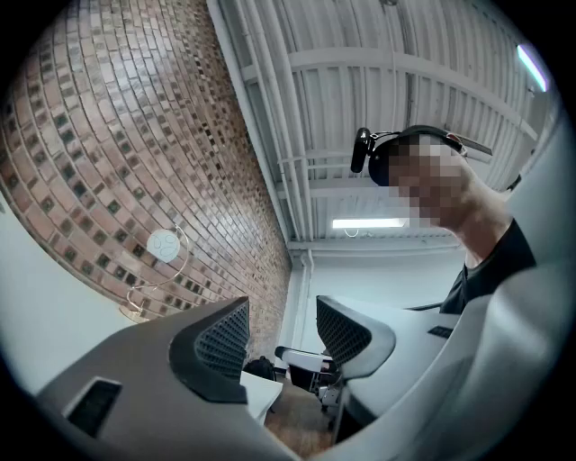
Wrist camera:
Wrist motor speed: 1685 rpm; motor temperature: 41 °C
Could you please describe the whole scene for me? The view looks along a room with a brick wall on the left and a white ceiling of metal beams and pipes overhead. A person in a dark top, with their face blurred and gear strapped to their head, is on the right. Two gripper fingers with dark, textured pads reach in from the bottom, and some furniture can be seen between them.
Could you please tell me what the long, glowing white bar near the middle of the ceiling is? It is a ceiling light.
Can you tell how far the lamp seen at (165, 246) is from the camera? 0.399 meters
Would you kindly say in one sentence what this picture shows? It shows a wide-angle view from a gripper in a room with a brick wall, with a person wearing a head-mounted device standing nearby.
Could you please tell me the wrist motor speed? 1685 rpm
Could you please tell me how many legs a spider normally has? Eight legs
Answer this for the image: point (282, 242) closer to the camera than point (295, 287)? yes
